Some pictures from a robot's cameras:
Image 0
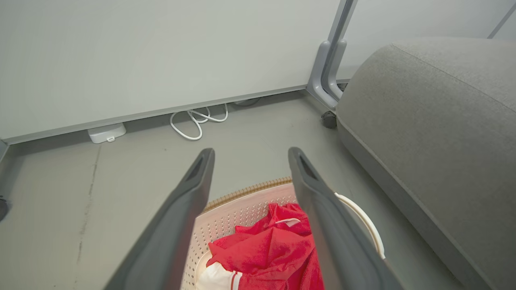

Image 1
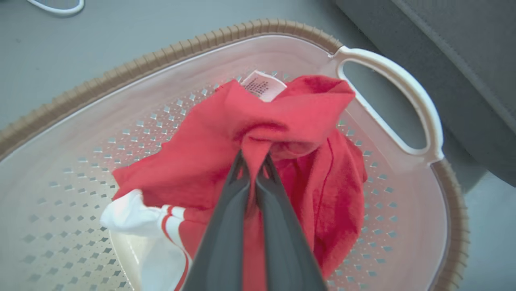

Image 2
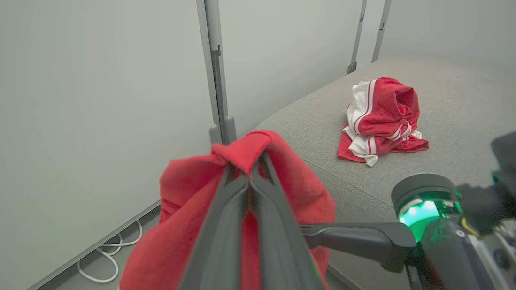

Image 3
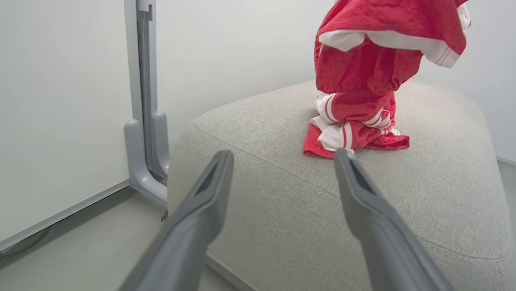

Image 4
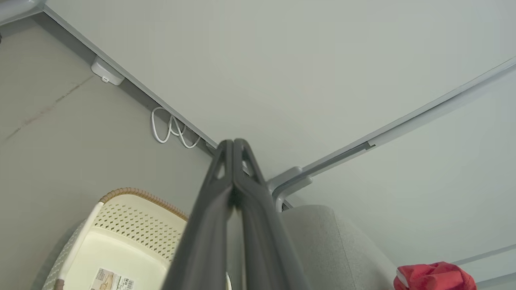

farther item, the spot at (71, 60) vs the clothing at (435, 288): the spot at (71, 60)
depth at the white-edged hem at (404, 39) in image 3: 26.7 centimeters
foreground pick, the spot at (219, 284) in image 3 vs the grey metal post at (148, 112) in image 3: the spot at (219, 284) in image 3
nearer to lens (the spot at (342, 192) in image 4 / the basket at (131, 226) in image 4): the basket at (131, 226) in image 4
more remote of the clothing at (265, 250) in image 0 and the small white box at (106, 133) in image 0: the small white box
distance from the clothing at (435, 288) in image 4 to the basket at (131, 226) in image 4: 61.9 centimeters
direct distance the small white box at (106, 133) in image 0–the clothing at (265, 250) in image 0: 56.3 centimeters
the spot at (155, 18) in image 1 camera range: 34.1 centimeters
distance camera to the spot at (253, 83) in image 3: 106.7 centimeters
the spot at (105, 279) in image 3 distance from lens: 59.1 centimeters
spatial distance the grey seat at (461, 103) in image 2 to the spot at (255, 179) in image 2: 79.2 centimeters
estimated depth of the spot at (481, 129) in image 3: 58.3 centimeters
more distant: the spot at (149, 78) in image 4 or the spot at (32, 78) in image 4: the spot at (149, 78) in image 4
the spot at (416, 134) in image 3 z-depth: 46.9 centimeters
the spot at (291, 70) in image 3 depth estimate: 128.9 centimeters
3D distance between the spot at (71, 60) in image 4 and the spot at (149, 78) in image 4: 22.2 centimeters
